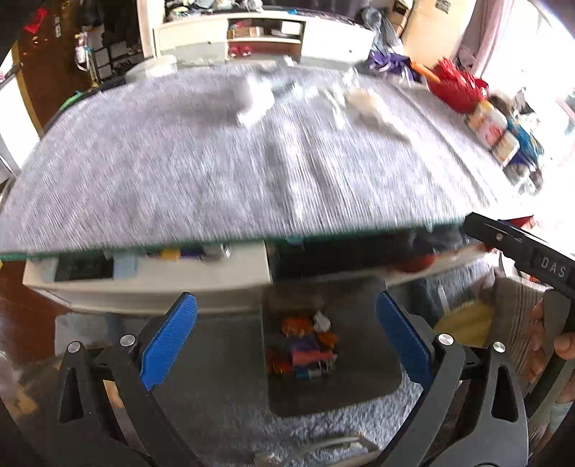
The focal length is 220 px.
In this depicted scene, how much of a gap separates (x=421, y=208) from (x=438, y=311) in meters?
0.532

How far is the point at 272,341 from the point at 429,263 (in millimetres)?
404

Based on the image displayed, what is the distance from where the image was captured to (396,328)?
81mm

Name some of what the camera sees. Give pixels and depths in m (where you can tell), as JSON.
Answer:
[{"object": "dark grey square trash bin", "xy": [359, 392], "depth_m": 0.232}, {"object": "glass-topped bench", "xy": [223, 180]}, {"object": "shaggy grey rug", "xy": [345, 424]}]

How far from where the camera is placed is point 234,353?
1.423ft

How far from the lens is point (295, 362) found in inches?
16.58

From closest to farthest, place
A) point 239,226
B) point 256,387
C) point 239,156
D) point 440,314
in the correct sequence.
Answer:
point 239,226, point 239,156, point 256,387, point 440,314

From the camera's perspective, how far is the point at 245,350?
0.440 m

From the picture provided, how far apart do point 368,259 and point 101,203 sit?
382mm

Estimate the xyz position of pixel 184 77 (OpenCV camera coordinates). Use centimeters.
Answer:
(-19.5, -29.2, 31.0)

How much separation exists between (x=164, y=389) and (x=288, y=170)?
537mm

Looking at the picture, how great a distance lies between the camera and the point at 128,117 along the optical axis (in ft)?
0.760

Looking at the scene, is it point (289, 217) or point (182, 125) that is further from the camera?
point (182, 125)

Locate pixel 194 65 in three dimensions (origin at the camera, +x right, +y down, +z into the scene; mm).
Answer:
(-635, -1125, 1083)

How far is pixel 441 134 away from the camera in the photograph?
0.308 metres

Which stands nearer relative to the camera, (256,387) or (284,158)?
(284,158)

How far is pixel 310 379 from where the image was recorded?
0.411 metres
